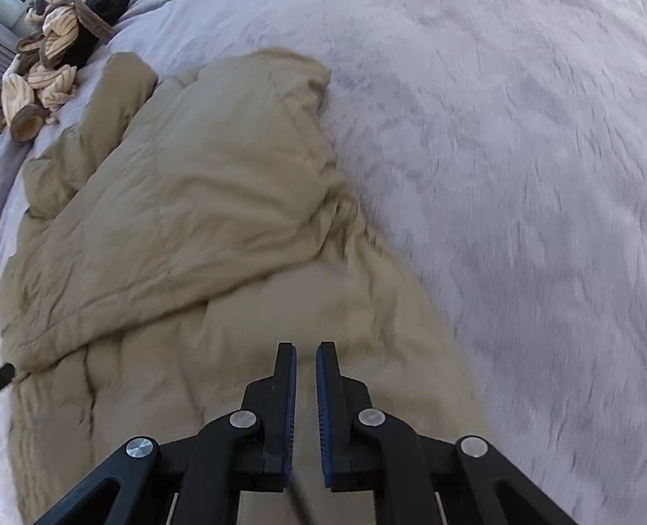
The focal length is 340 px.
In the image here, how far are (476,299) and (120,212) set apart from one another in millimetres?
221

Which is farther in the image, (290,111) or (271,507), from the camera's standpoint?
(290,111)

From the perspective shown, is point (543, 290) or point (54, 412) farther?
point (54, 412)

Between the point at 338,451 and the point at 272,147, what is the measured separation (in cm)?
15.2

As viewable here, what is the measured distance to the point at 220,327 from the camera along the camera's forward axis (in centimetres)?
16.5

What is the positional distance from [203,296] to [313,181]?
0.273 feet

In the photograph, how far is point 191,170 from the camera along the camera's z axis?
178mm

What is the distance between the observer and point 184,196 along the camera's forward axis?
0.585 ft

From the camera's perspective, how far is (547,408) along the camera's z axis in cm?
12.3

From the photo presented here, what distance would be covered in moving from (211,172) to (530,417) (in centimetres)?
20.8

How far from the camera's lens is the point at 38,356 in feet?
0.761

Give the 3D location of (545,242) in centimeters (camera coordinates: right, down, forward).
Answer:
(11.2, -1.1, 14.2)

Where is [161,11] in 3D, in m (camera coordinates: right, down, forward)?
(-0.277, -0.451, 0.417)

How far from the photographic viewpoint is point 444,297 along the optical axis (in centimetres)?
15.6

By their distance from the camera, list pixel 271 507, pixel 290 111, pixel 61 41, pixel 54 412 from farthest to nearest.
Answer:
1. pixel 61 41
2. pixel 54 412
3. pixel 290 111
4. pixel 271 507

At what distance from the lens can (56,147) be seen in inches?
11.28

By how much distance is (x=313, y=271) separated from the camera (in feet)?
0.506

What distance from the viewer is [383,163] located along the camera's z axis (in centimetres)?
18.3

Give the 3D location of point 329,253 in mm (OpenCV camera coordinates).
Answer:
(3, -4, 161)

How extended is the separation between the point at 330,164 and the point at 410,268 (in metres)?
0.066

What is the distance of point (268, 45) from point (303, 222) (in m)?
0.205

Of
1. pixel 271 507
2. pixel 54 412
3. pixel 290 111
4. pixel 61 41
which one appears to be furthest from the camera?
pixel 61 41
